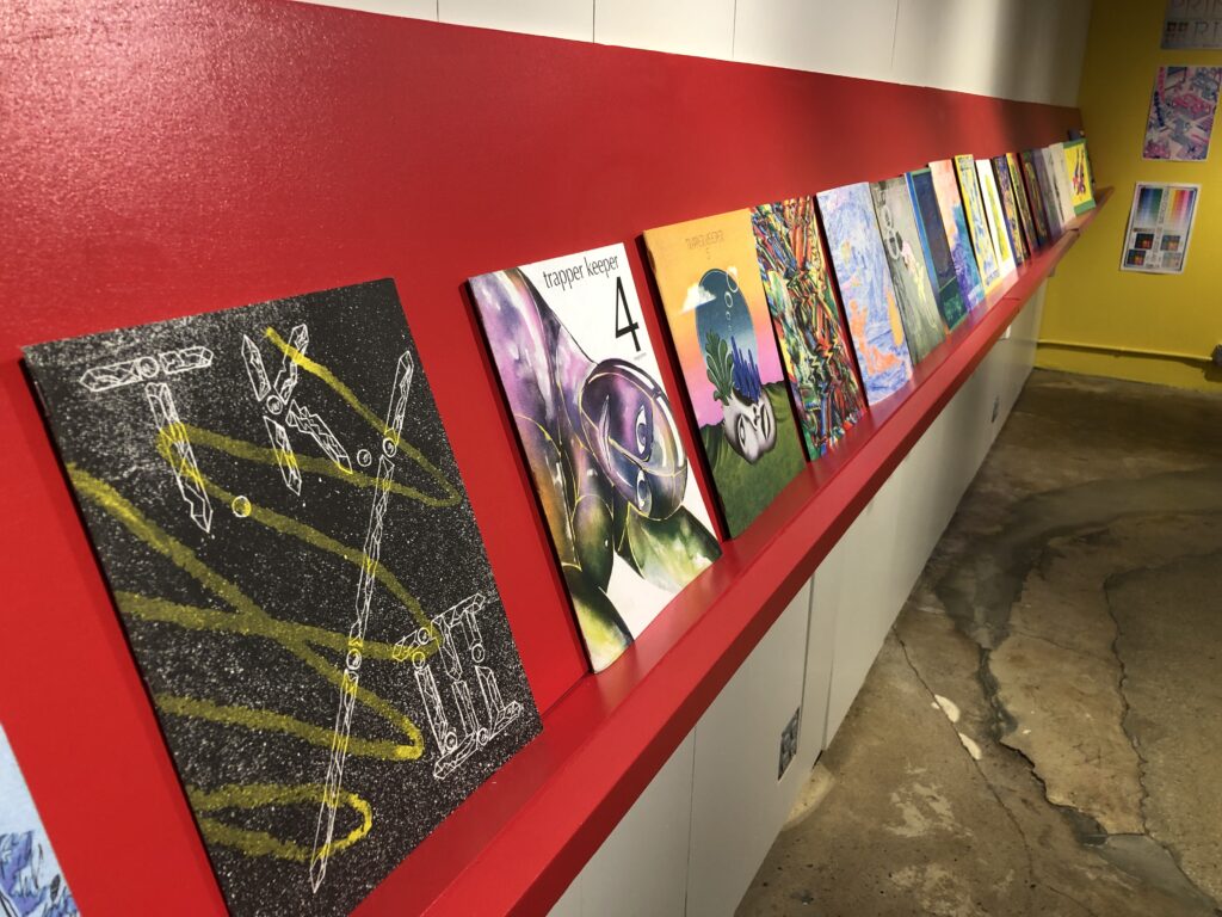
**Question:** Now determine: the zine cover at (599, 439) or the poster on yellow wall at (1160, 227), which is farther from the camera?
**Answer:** the poster on yellow wall

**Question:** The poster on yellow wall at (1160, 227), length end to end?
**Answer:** approximately 0.3 metres

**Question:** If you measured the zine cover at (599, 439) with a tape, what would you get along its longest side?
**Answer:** approximately 0.3 metres

